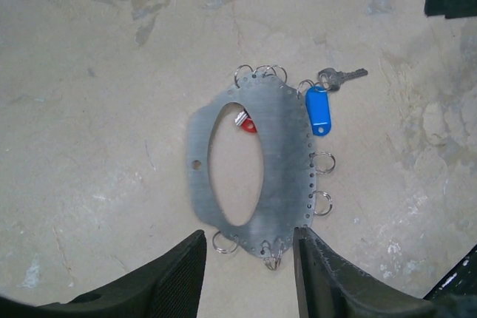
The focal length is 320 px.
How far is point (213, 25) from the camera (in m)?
0.319
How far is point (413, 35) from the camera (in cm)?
33.4
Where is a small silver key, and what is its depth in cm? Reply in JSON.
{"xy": [330, 77], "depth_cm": 31.8}
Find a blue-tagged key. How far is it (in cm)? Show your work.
Location: (317, 103)
Endpoints: (314, 85), (321, 135)
Apparent span = √((321 - 314)² + (135 - 85)²) = 50 px
Real span ≈ 4.9 cm
Depth = focal length · real span / apparent span = 320 · 4.9 / 50 = 31.4 cm
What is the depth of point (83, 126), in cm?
29.5
